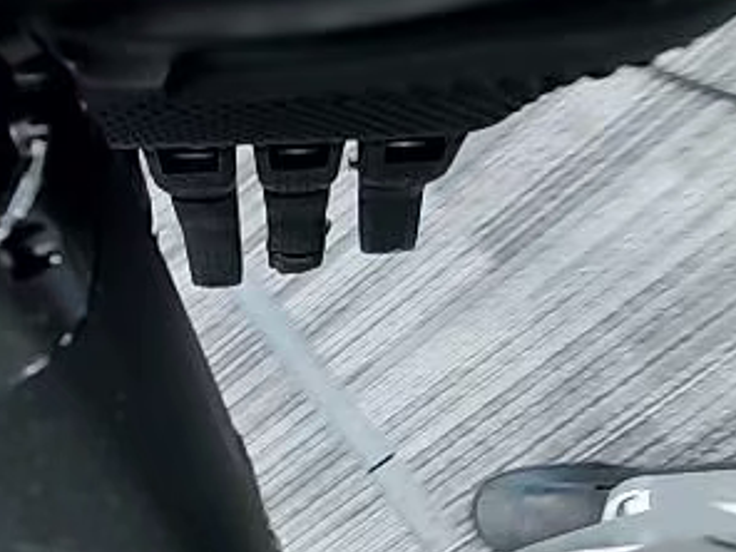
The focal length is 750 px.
| true distance point (x=217, y=252) to point (x=399, y=386) | 0.437 meters |
| viewer distance to point (x=399, y=386) | 0.578 meters |
| point (x=670, y=172) distance to camera | 0.583 meters |
| range to point (x=217, y=252) | 0.153 meters |
| point (x=185, y=491) depth | 0.078 meters |
| 3D distance between point (x=185, y=491) and point (x=622, y=128) | 0.565 meters |
| depth of point (x=38, y=550) | 0.069 meters |
| camera-to-point (x=622, y=128) distance | 0.593 meters |
